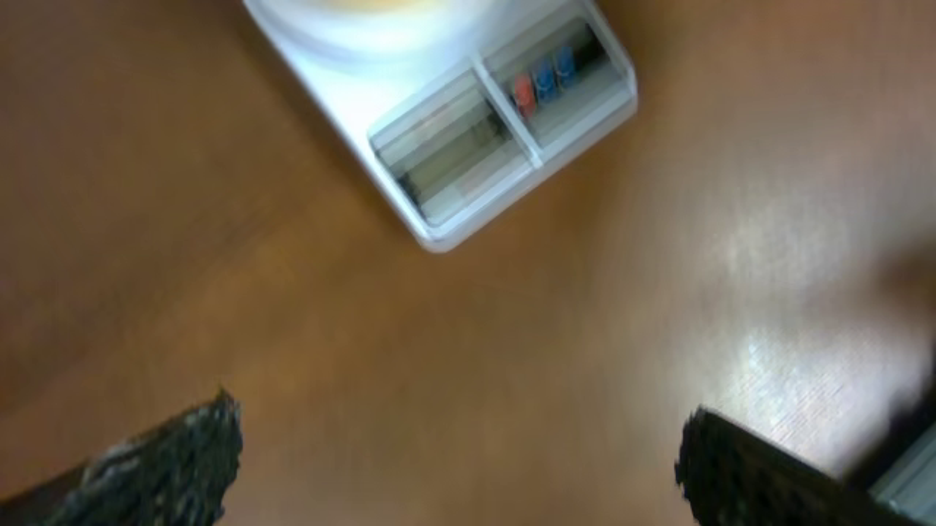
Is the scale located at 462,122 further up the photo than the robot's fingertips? yes
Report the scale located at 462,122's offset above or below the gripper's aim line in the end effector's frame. 3.0 centimetres up
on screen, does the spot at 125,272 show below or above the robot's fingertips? above
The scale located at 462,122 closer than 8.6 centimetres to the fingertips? no
